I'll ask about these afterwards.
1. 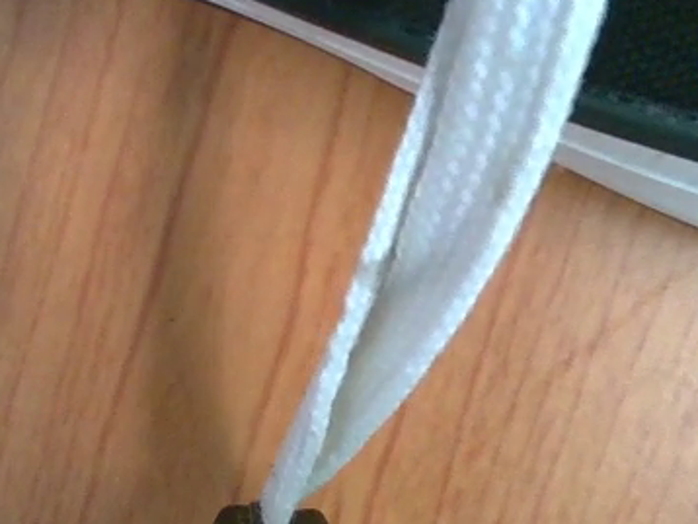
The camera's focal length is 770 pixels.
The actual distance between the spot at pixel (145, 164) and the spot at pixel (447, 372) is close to 4.9 centimetres.
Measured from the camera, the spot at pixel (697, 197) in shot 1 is 8.5 centimetres away.
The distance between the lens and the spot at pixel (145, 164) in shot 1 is 10.0 centimetres.
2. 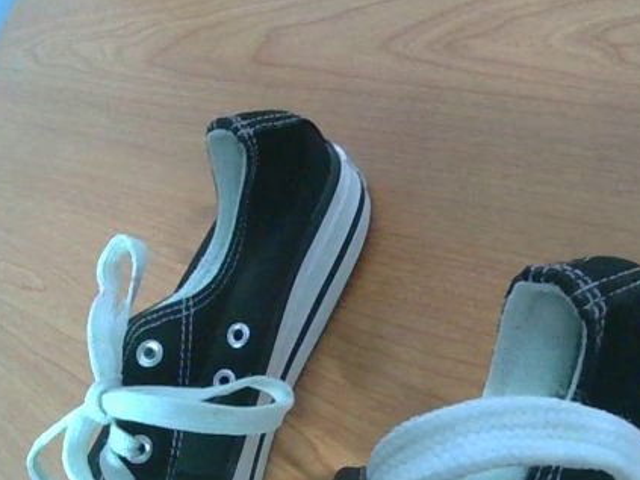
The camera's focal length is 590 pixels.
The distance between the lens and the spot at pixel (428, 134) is 24.9 centimetres.
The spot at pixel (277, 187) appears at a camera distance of 22.5 centimetres.
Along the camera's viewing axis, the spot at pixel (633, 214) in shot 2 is 18.4 centimetres out.
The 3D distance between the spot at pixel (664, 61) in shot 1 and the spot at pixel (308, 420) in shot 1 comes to 5.1 centimetres.
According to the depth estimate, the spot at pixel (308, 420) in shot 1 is 8.5 centimetres from the camera.
